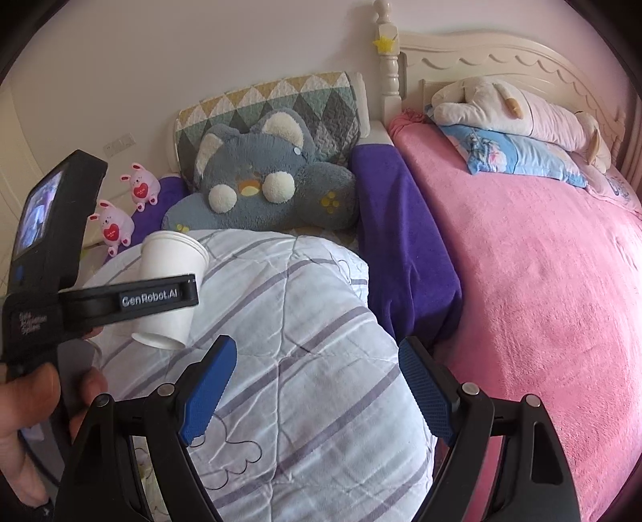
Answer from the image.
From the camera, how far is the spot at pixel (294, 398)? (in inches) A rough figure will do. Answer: The camera is separated from the spot at pixel (294, 398) by 6 in.
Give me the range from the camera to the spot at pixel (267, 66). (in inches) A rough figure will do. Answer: The range from the camera to the spot at pixel (267, 66) is 27 in.
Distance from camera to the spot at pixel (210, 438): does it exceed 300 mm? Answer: no
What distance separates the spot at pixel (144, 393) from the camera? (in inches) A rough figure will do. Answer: The spot at pixel (144, 393) lies at roughly 7 in from the camera.
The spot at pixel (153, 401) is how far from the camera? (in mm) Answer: Seen from the camera, the spot at pixel (153, 401) lies at a depth of 63 mm.
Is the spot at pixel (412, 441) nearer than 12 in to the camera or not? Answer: yes
